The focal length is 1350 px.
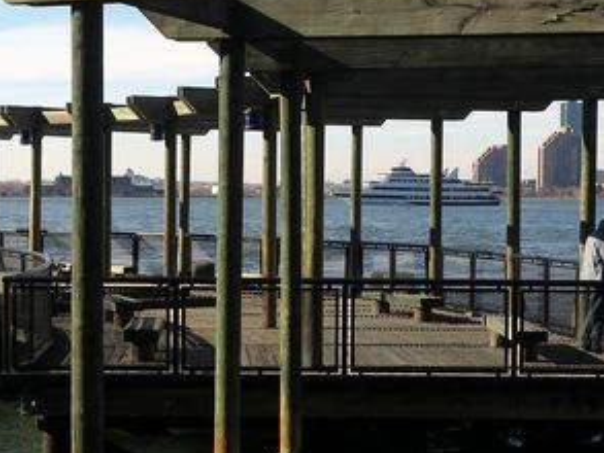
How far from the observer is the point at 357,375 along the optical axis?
525 inches

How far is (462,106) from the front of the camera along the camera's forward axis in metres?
19.1

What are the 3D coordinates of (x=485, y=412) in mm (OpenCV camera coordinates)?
(1805, 1829, 13160)

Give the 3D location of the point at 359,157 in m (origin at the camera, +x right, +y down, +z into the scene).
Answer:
(1.05, -1.24, 24.12)

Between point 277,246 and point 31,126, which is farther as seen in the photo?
point 31,126

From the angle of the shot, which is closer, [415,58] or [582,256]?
[415,58]

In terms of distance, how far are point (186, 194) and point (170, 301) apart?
45.0 ft

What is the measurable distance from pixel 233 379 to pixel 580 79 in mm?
6055

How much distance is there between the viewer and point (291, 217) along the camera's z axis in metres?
12.2

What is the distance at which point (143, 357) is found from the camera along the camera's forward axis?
1425 centimetres

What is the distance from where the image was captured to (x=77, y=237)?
9.82 meters

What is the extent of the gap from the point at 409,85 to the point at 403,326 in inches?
148

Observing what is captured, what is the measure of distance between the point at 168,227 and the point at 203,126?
2.05m

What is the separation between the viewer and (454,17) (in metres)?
10.9

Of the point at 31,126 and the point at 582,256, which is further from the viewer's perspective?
the point at 31,126

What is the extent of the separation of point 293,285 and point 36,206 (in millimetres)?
17871

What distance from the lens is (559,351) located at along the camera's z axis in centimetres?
1566

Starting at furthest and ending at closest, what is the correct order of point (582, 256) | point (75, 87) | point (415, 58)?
point (582, 256) > point (415, 58) > point (75, 87)

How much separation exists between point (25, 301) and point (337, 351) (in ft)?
11.4

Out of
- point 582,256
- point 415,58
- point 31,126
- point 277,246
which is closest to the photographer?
point 415,58

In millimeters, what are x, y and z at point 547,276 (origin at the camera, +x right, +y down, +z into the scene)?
(3154, 646, 17160)

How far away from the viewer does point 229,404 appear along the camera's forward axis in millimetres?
11230

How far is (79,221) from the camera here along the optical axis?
9.68 metres
